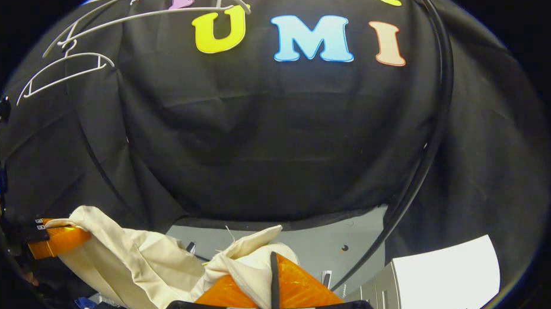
Work out how far the point at [331, 205] is from the camera's viewpoint. Give it in cm. Roughly is fine.

108

Distance between the point at [385, 206] and the point at [296, 195] please
Give it in cm. Roughly is fine.

72

distance camera the point at [385, 206]
Give it in cm. Roughly is fine.

115

Report the depth value at the point at [244, 73]. Give it in cm. Roughly is fine.

74

How far is the point at [296, 195] from me, looking through this camera (cm)? Roughly is fine.

102

Depth-wise, which is further back, the point at [357, 229] or the point at [395, 155]?

point at [357, 229]

Give me the range from the camera to the point at [180, 232]. Give it in cm. Roughly is fine.

109

